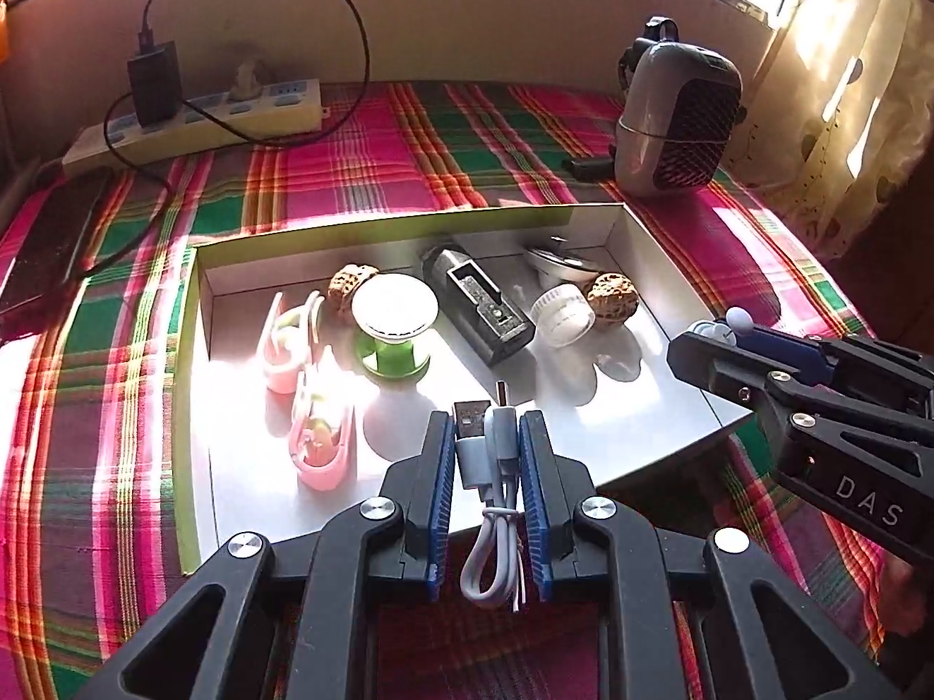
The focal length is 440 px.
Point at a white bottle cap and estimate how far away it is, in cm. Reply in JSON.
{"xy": [563, 317], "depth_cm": 20.0}
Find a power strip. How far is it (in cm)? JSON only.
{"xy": [289, 106], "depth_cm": 30.6}
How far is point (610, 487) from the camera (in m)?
0.15
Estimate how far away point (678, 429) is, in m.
0.20
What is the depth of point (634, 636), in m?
0.05
